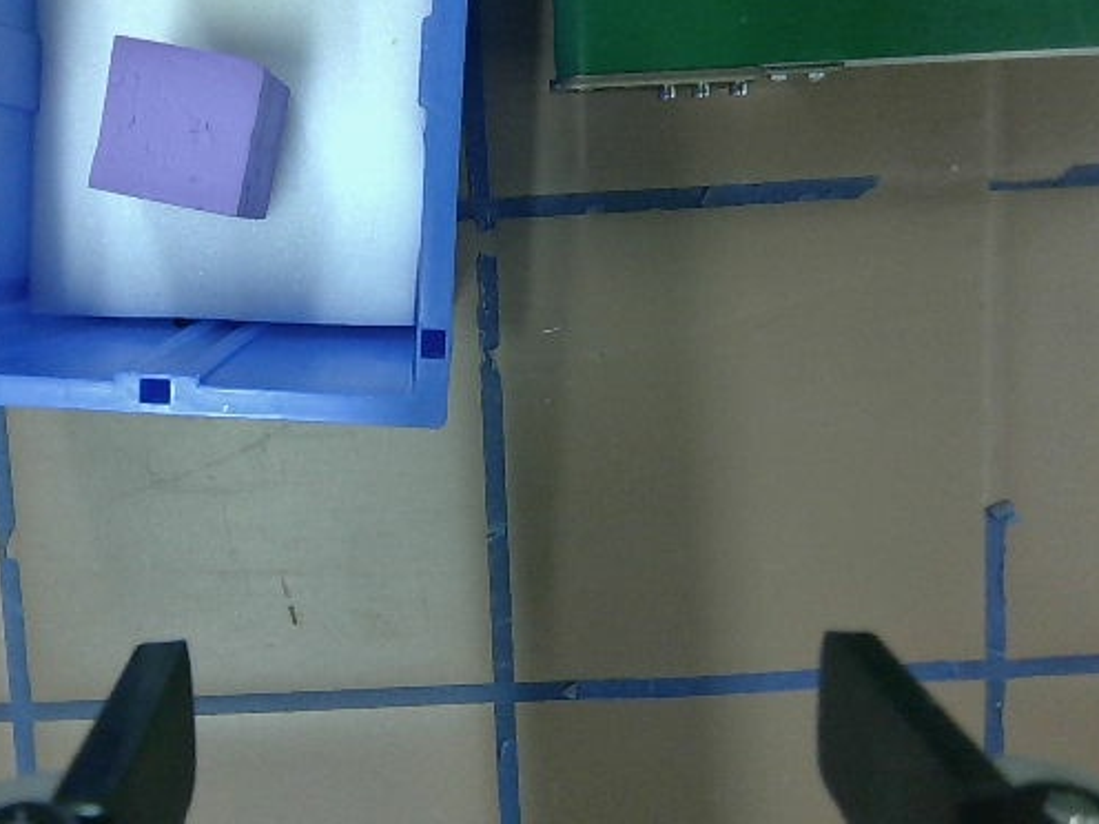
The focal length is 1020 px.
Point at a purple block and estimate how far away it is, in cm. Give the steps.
Pixel: (193, 120)
Endpoints: (105, 112), (277, 143)
Span in pixels = √((277 − 105)² + (143 − 112)²) = 175 px
True span ≈ 7.0 cm
Distance = focal length × true span ÷ span in pixels = 1020 × 7.0 ÷ 175 = 40.8 cm
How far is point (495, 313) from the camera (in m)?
0.486
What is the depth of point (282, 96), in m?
0.435
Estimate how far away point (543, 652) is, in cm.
50.2
